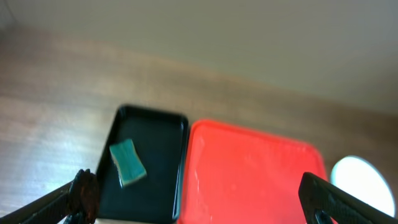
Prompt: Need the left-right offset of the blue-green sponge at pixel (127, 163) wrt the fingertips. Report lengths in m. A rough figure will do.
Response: 0.16 to the left

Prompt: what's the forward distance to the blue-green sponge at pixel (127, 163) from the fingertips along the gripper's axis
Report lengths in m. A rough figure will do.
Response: 0.28

